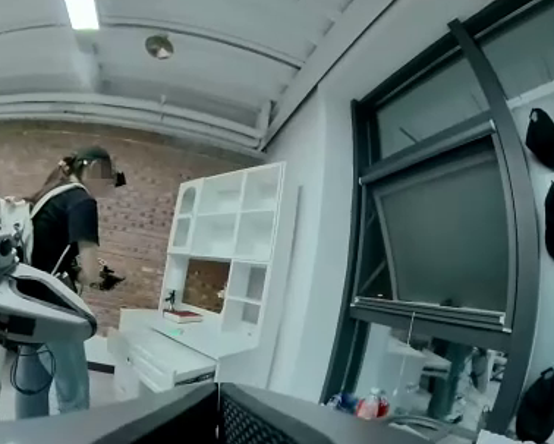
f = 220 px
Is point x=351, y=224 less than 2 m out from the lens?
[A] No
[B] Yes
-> B
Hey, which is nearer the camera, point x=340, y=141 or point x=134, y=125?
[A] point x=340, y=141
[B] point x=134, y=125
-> A
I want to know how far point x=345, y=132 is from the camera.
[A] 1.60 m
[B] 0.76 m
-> A
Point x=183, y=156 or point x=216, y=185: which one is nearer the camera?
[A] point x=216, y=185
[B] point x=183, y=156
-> A
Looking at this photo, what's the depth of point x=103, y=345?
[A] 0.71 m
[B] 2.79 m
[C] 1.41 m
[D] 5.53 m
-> C
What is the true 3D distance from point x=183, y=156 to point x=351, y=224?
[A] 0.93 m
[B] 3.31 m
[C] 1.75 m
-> C
